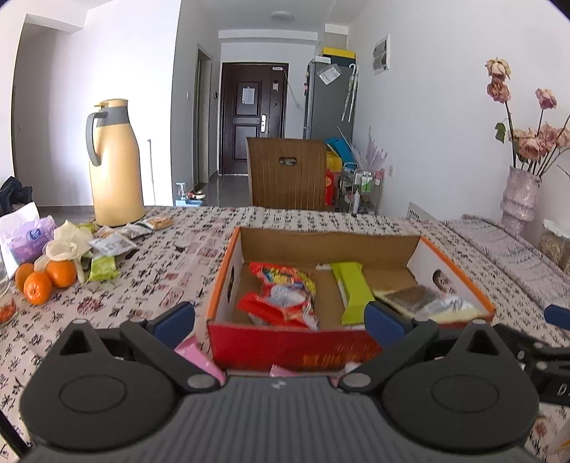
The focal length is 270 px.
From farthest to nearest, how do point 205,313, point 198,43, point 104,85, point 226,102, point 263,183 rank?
point 226,102, point 198,43, point 104,85, point 263,183, point 205,313

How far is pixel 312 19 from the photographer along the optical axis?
9.231ft

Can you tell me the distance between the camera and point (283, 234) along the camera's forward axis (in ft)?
1.390

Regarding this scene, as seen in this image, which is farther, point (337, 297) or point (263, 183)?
point (263, 183)

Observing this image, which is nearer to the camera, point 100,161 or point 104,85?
point 100,161

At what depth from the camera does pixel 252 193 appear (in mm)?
1173

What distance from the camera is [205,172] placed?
3803mm

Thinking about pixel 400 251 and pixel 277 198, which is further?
pixel 277 198

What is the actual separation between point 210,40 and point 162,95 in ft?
5.822

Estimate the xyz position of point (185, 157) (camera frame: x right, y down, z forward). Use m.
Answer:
(-1.149, -0.982, 3.007)

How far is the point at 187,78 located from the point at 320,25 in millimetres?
2175

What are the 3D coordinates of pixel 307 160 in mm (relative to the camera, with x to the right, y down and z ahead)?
(129, -368, 1222)

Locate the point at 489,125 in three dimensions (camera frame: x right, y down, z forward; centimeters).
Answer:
(87.7, -47.5, 78.2)

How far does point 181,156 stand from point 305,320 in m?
2.998

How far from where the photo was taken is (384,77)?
1833 millimetres

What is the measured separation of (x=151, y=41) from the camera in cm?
194.7

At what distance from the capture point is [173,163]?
261.3cm

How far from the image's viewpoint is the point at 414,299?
29.8 centimetres

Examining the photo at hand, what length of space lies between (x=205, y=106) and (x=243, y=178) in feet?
4.395

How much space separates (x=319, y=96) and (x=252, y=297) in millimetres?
2978

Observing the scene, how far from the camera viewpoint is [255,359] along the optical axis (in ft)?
0.770

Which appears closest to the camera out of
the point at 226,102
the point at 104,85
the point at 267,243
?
the point at 267,243

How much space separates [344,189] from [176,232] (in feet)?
6.169
